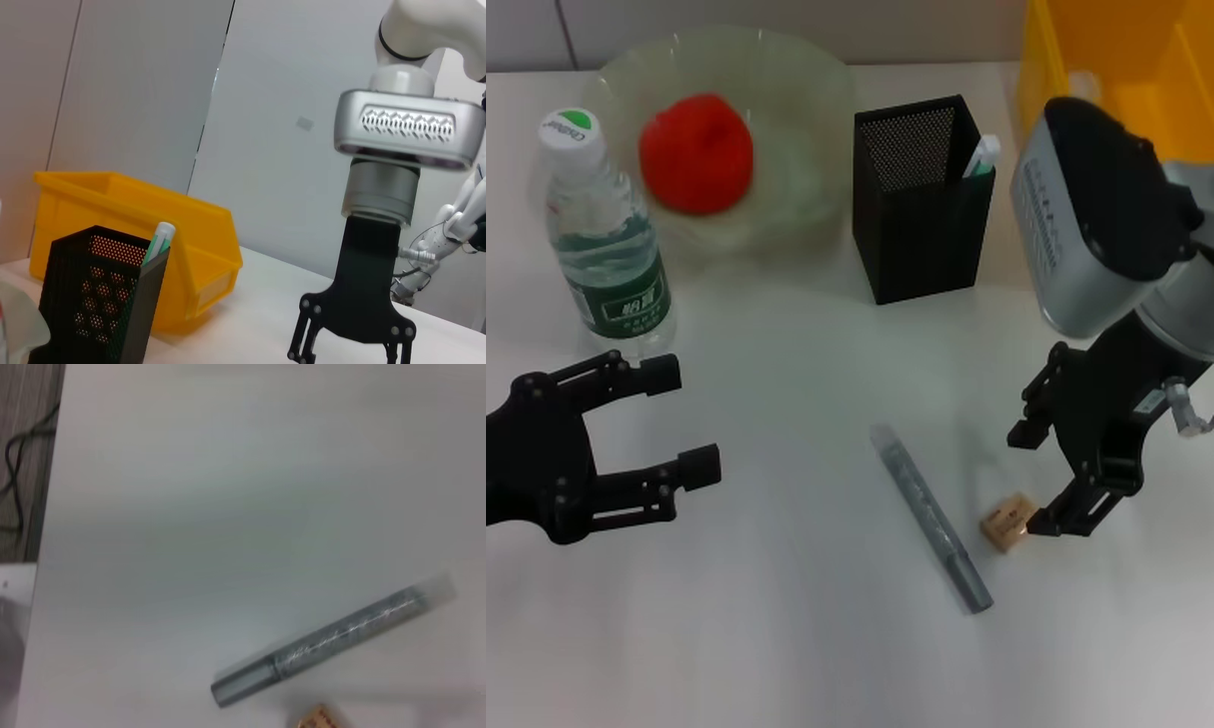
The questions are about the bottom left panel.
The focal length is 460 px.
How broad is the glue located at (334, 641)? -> 0.013 m.
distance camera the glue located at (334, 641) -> 0.222 m.
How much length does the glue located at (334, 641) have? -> 0.131 m.
